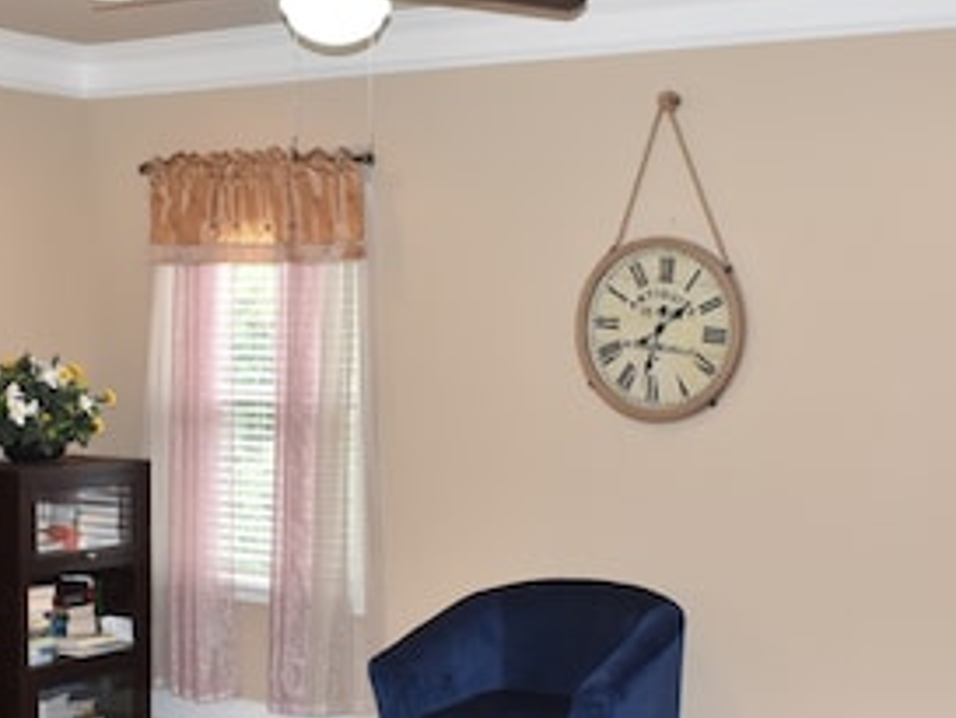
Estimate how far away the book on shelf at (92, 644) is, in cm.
657.4
